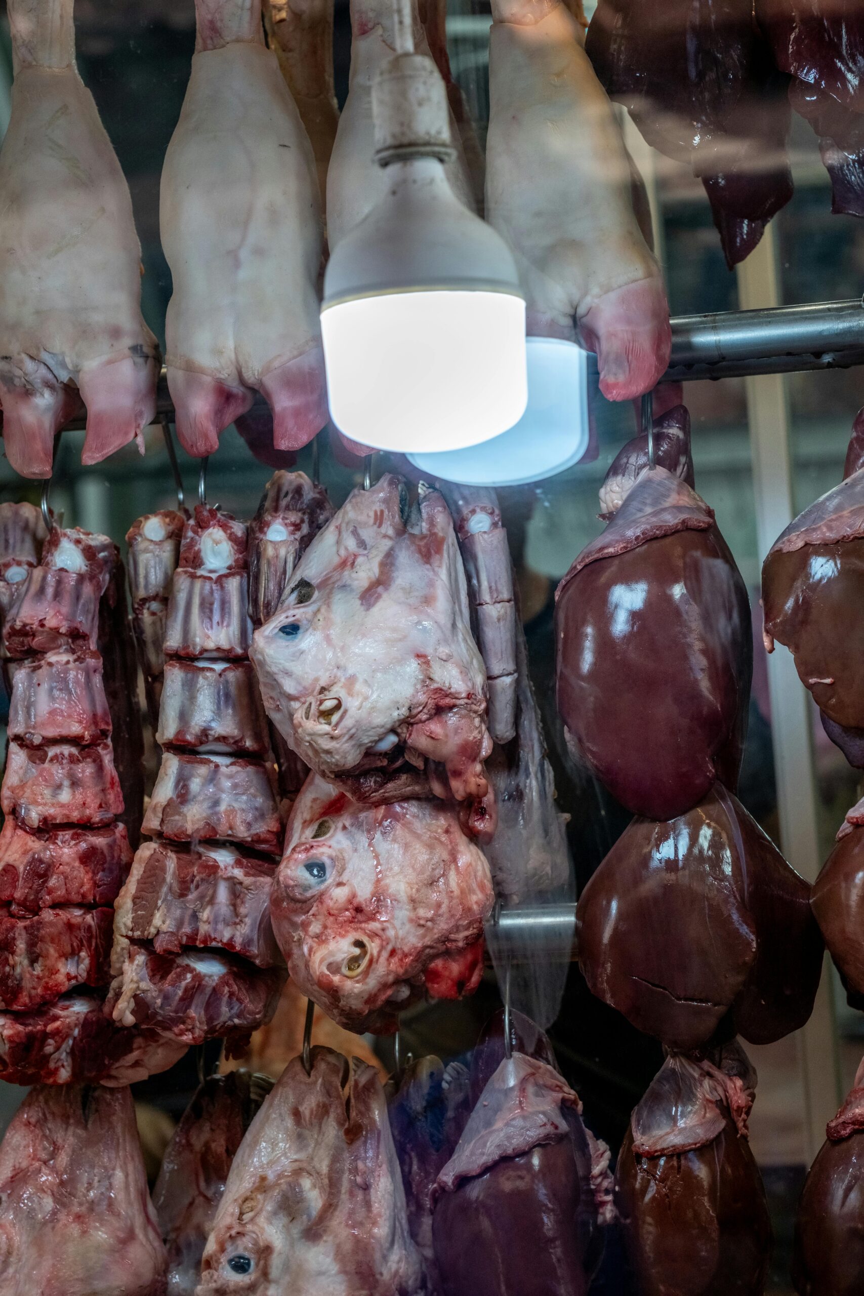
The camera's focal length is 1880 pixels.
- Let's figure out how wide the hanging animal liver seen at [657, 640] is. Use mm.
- Close to 123 millimeters.
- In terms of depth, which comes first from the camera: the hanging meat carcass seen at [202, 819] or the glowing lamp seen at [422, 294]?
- The glowing lamp is closest.
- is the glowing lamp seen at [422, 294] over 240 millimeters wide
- no
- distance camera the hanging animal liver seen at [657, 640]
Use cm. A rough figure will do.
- Maybe 118 centimeters.
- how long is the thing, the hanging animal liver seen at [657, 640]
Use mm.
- close to 249 millimeters
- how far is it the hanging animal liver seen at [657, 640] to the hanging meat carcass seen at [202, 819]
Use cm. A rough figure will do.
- It's about 33 centimeters.
